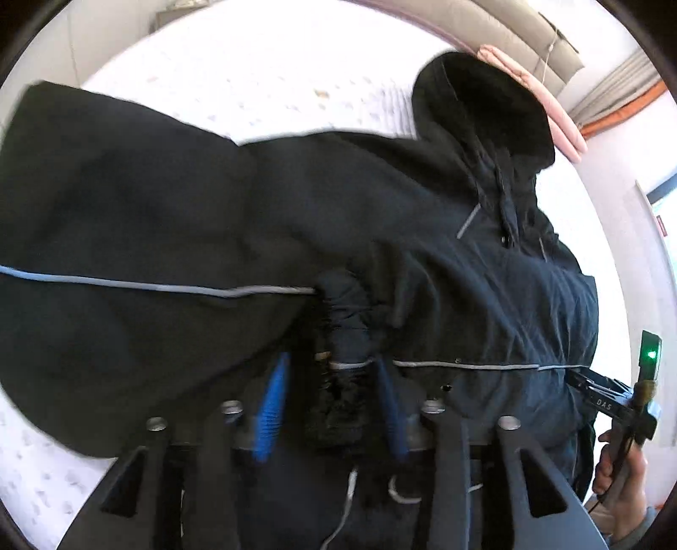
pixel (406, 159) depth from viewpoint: 21.2 cm
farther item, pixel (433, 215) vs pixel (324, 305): pixel (433, 215)
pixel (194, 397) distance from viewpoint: 11.5 cm
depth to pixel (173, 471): 4.9 cm
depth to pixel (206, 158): 15.0 cm
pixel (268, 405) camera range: 7.7 cm
